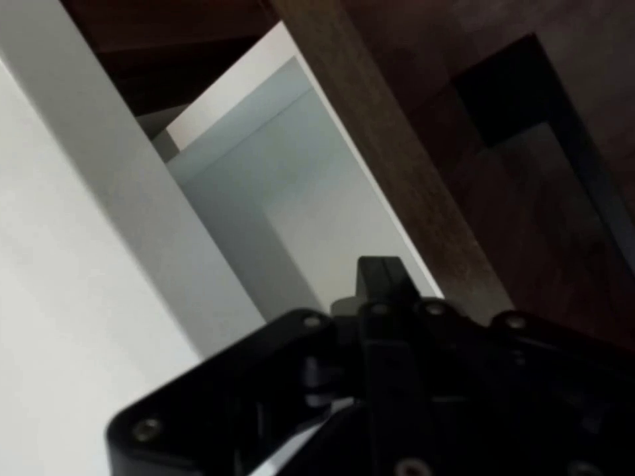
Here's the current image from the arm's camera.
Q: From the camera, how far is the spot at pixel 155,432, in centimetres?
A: It's 8.3 centimetres away.
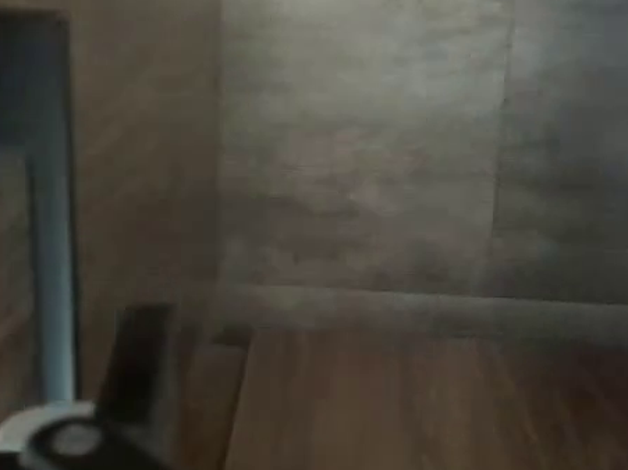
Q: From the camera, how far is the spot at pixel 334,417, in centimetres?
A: It's 79.9 centimetres away.
